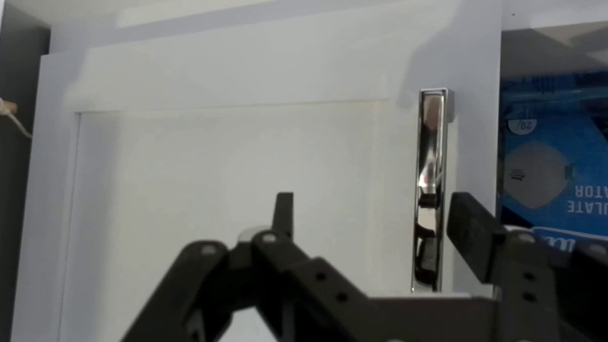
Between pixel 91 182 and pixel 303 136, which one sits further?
pixel 91 182

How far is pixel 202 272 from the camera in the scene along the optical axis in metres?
0.102

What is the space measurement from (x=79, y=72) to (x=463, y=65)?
1.020ft

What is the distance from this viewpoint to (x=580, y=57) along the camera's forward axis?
244 mm

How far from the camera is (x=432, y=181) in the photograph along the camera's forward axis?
0.178 metres

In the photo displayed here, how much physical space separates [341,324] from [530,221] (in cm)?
30.6

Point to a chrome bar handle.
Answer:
[431, 155]

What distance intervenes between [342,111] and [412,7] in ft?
0.234

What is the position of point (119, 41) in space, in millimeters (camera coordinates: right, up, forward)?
(-164, 115, 327)

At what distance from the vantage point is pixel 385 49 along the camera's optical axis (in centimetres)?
21.8

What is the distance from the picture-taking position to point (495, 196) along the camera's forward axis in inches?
7.52

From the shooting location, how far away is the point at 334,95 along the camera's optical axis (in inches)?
9.06

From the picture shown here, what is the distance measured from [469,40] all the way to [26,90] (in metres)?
0.377

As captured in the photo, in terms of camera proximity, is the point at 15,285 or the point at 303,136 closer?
the point at 303,136

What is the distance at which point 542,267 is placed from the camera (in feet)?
0.321

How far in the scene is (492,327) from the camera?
0.083 meters

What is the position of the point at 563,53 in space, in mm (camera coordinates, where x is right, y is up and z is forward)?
(167, 75, 238)

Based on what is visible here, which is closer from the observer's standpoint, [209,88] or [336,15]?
[336,15]
